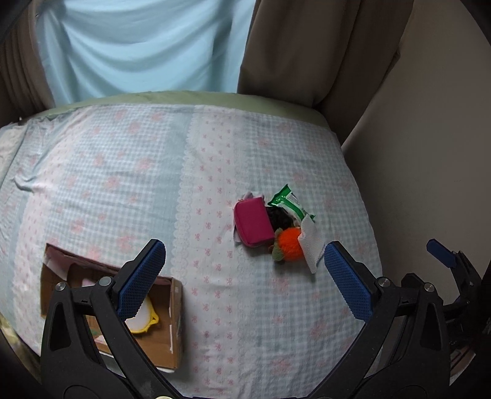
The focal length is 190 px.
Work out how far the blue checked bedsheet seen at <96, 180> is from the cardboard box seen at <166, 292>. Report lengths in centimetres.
roughly 36.2 cm
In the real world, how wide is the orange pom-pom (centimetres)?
roughly 4.2 cm
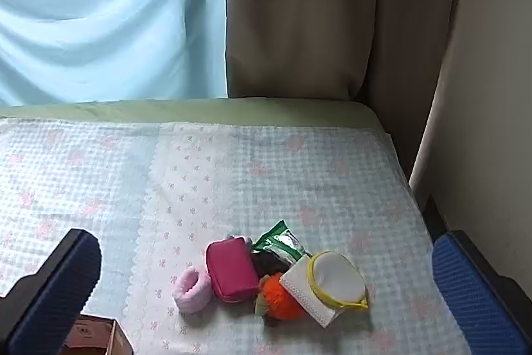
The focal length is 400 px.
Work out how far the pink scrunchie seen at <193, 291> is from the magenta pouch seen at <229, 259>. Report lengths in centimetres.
roughly 8.0 cm
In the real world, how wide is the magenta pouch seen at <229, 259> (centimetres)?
roughly 7.0 cm
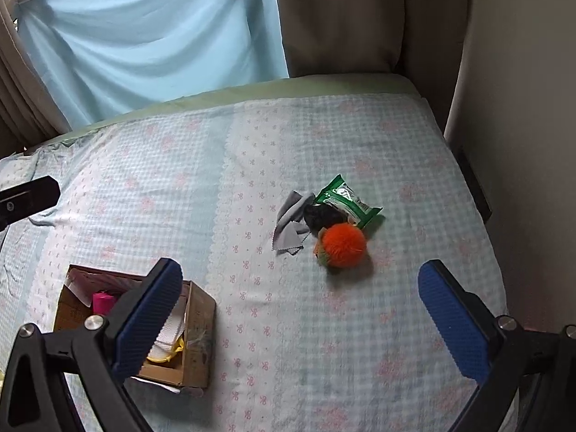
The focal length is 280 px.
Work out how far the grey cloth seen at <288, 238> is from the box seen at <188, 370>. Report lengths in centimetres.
roughly 29.6 cm
